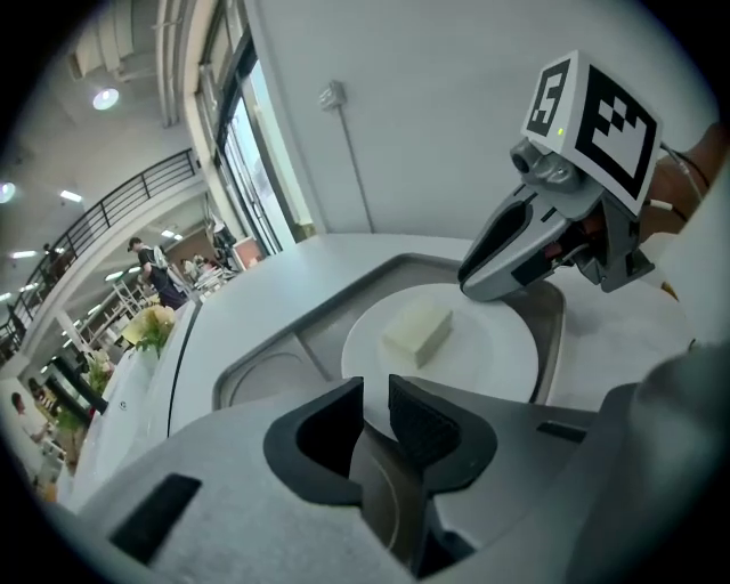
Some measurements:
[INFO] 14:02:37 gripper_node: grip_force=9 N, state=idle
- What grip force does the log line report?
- The log line reports a grip force of 9 N.
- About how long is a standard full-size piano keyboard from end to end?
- About 1.2 metres
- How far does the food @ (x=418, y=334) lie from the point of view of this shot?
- around 13.1 centimetres
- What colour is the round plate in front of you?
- The round plate is white.
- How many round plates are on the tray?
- There is one round plate on the tray.
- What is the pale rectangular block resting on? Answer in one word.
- Plate
